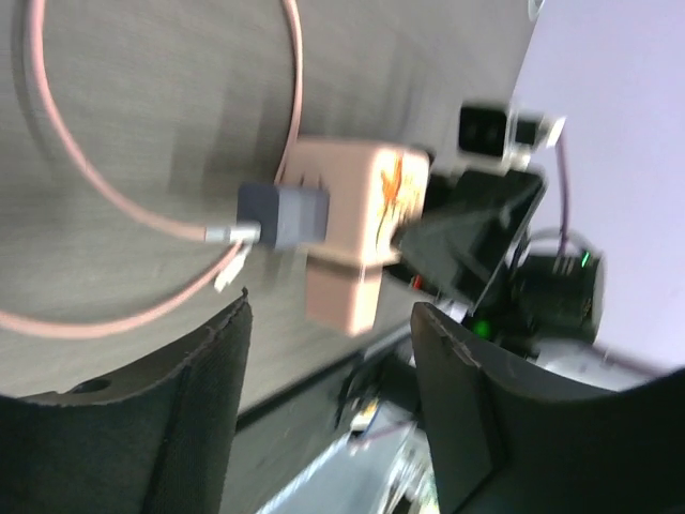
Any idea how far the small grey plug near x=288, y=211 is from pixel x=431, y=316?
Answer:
They're about 3.3 inches apart.
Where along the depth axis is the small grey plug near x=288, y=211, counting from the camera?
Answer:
7.2 inches or so.
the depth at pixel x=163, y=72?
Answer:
Roughly 6.5 inches from the viewpoint.
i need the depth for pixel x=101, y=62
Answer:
Around 5.7 inches.
